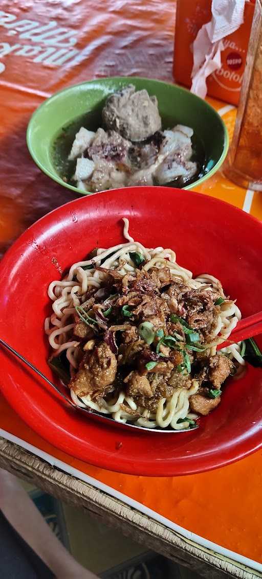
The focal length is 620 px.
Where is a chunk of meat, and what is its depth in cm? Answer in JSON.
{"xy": [132, 113], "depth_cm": 48.5}
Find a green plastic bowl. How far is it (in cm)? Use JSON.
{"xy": [89, 114], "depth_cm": 51.1}
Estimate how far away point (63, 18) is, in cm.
65.7
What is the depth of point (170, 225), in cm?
40.3
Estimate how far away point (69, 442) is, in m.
0.322
